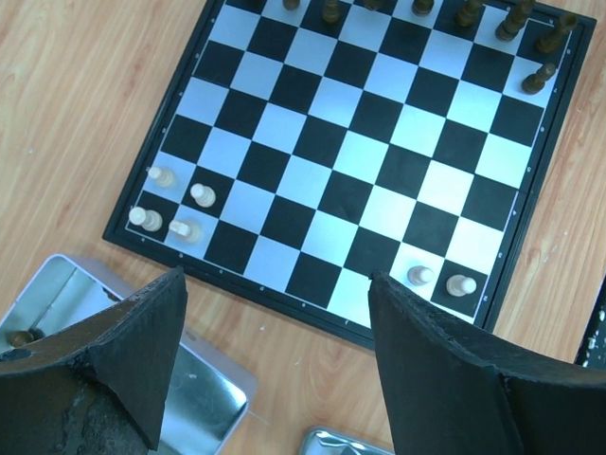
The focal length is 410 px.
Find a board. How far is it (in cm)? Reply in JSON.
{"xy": [358, 128], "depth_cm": 33.5}
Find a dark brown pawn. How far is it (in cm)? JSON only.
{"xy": [534, 82], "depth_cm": 32.0}
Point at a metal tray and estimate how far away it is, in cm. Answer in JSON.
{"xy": [74, 288], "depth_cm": 35.5}
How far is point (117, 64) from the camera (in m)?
0.383
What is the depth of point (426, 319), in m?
0.098
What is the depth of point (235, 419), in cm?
33.1
